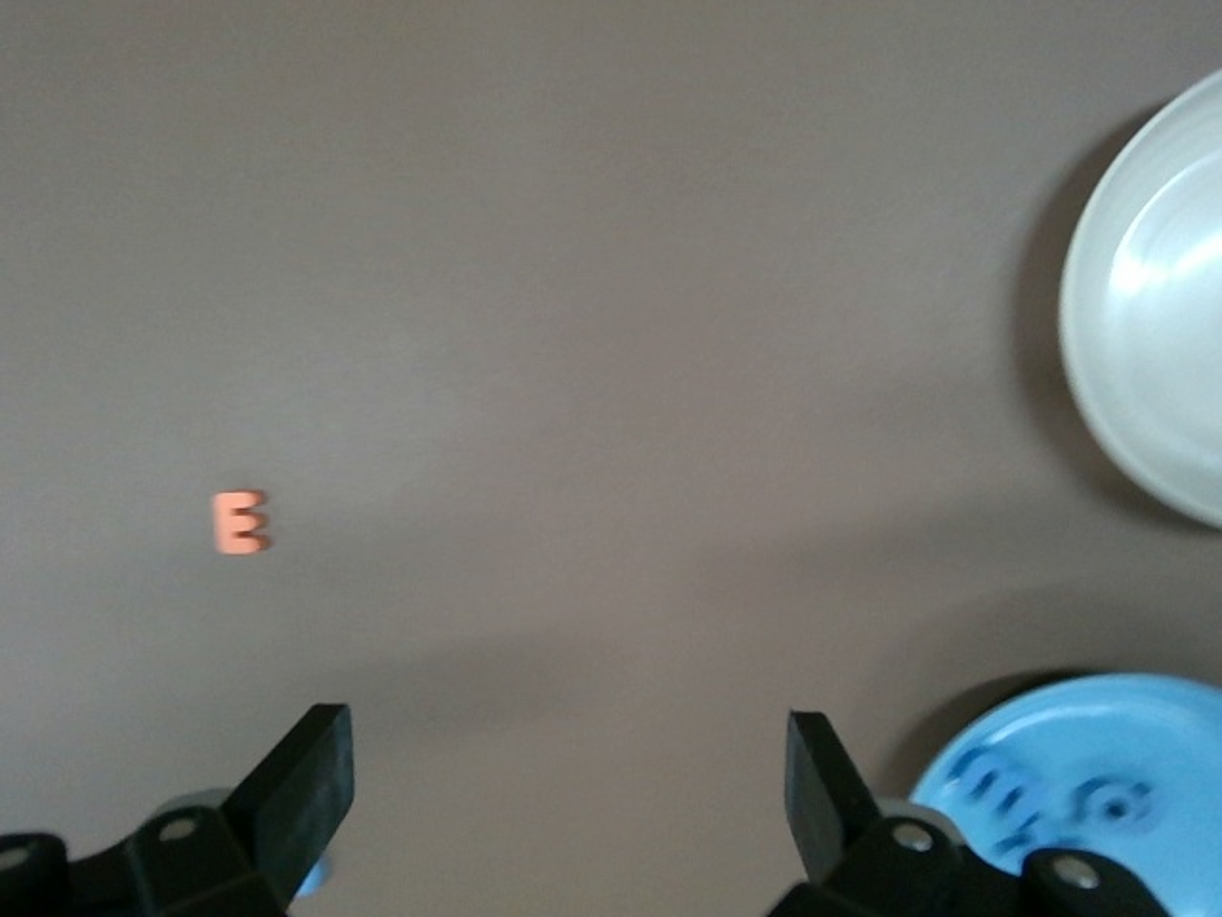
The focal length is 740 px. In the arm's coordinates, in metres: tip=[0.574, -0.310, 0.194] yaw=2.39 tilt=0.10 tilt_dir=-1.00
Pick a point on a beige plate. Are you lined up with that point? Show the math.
Beige plate: at (1158, 362)
Going straight down, the gripper lands at: (636, 568)
Gap right in the picture ≈ 0.232 m
Gap up in the picture ≈ 0.094 m
Picture right, in the arm's axes = (cos(yaw), sin(yaw)) = (cos(2.39), sin(2.39)) = (-0.731, 0.683)
Picture up, in the arm's axes = (-sin(yaw), cos(yaw)) = (-0.683, -0.731)
Move = gap right * picture right + gap up * picture up = 0.232 * (-0.731, 0.683) + 0.094 * (-0.683, -0.731) = (-0.234, 0.090) m
Goal = tip + move = (0.574, -0.310) + (-0.234, 0.090) = (0.340, -0.220) m
Distance to move = sqrt((-0.234)^2 + 0.090^2) = 0.251 m
Lined up (within 0.02 m)? 0.251 >= 0.02, so no
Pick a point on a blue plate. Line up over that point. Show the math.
Blue plate: at (1125, 753)
Going straight down, the gripper lands at: (636, 568)
Gap right in the picture ≈ 0.226 m
Gap up in the picture ≈ -0.085 m
Picture right, in the arm's axes = (cos(yaw), sin(yaw)) = (cos(2.39), sin(2.39)) = (-0.731, 0.683)
Picture up, in the arm's axes = (-sin(yaw), cos(yaw)) = (-0.683, -0.731)
Move = gap right * picture right + gap up * picture up = 0.226 * (-0.731, 0.683) + (-0.085) * (-0.683, -0.731) = (-0.107, 0.216) m
Goal = tip + move = (0.574, -0.310) + (-0.107, 0.216) = (0.467, -0.094) m
Distance to move = sqrt((-0.107)^2 + 0.216^2) = 0.241 m
Lined up already (within 0.02 m)? 0.241 >= 0.02, so no
